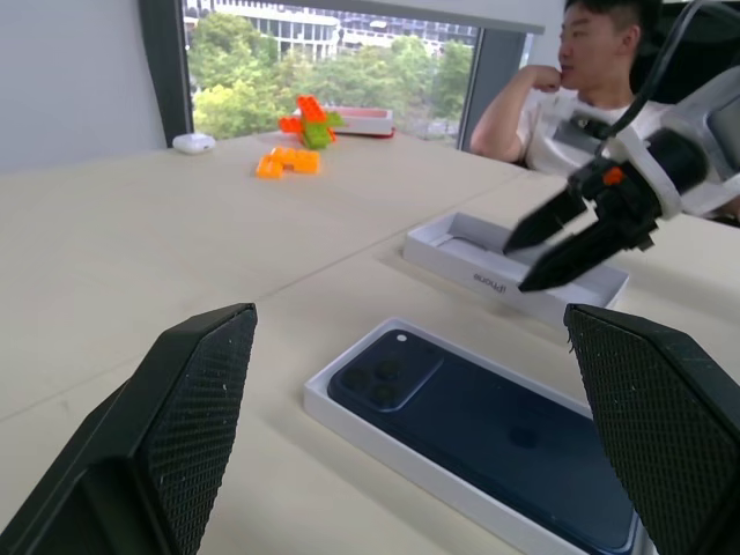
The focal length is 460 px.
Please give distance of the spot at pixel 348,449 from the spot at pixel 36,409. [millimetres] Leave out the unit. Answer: 166
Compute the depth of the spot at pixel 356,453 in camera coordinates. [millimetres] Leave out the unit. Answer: 233
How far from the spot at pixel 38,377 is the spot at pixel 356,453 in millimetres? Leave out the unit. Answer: 186
